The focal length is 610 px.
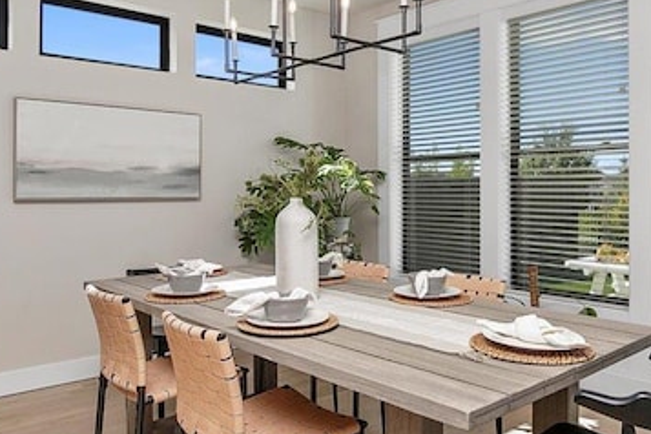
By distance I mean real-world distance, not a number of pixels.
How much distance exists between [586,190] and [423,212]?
4.68ft

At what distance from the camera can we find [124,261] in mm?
4348

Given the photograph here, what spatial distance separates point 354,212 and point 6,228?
271cm

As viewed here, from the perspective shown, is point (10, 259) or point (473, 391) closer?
point (473, 391)

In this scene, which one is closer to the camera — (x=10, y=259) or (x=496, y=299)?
(x=496, y=299)

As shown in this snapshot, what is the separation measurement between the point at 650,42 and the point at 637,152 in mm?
642

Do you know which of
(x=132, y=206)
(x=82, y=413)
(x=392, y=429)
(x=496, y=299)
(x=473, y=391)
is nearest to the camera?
(x=473, y=391)

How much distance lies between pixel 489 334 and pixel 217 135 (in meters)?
3.34

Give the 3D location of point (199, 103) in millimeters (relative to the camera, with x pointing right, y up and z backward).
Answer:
(-951, 874, -4609)

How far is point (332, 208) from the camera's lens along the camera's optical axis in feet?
16.2

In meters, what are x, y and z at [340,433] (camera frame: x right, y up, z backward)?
(0.05, -0.71, -2.09)

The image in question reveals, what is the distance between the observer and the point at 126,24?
434cm

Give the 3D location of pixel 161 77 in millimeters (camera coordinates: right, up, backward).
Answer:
(-1190, 1024, -4415)

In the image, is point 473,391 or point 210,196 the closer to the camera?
point 473,391

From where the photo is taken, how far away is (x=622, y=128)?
11.8 ft

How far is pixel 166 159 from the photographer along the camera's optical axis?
445 cm

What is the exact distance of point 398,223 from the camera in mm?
5150

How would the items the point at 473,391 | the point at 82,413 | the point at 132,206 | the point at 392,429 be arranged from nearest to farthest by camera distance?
1. the point at 473,391
2. the point at 392,429
3. the point at 82,413
4. the point at 132,206

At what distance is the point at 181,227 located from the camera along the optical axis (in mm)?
4584

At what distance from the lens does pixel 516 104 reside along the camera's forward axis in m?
4.22

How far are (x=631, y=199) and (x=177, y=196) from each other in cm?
306

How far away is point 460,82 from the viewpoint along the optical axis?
15.1ft

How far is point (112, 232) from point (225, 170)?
0.97 metres
